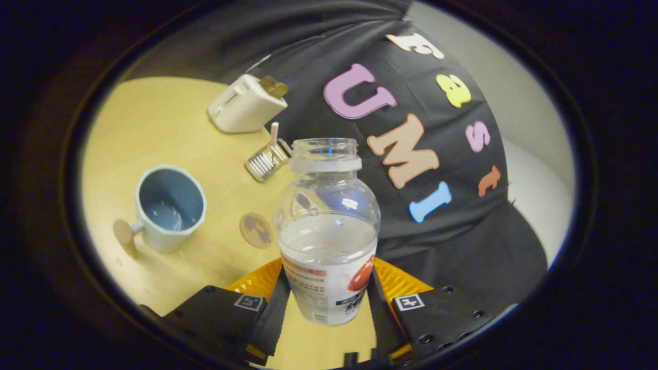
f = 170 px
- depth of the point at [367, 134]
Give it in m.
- 0.722 metres.
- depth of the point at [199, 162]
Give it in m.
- 0.258 metres.
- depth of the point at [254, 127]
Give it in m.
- 0.460 metres.
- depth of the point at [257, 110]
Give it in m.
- 0.359 metres.
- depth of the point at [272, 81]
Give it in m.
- 0.361 metres.
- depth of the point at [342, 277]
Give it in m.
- 0.086 metres.
